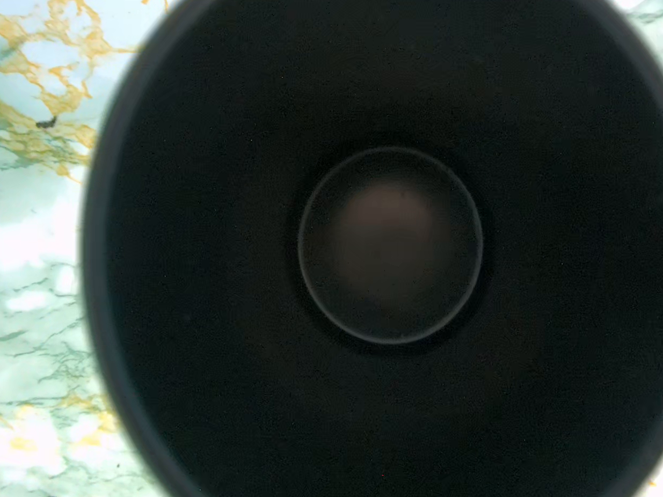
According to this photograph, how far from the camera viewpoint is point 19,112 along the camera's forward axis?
0.184 meters

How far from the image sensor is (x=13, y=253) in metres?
0.186

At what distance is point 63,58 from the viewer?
18.1cm

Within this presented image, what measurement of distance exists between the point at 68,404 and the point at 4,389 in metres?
0.029

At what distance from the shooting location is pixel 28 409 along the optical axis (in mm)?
188

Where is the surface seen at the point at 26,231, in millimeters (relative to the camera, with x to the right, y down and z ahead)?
(-136, -8, 185)

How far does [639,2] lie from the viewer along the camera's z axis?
0.506 ft

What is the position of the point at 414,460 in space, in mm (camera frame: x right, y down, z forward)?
(19, 45, 81)

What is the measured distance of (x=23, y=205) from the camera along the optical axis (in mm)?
185

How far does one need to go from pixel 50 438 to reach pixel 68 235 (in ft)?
0.285

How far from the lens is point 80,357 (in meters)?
0.185

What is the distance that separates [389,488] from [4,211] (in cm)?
20.3

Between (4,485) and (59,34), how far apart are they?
0.193m

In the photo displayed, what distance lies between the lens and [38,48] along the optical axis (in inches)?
7.17

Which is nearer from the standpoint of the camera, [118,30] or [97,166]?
[97,166]

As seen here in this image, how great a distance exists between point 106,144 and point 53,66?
16.5cm

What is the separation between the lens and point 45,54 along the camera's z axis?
18.2 centimetres

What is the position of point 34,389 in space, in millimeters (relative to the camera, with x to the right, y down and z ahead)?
(-133, 59, 187)

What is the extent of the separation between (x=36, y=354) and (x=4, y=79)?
0.387 feet
